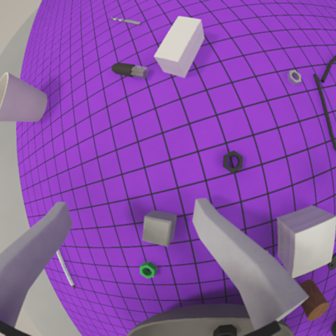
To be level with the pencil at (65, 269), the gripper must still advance 40mm.
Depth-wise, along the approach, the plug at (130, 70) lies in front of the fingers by 75mm.
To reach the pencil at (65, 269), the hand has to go left.
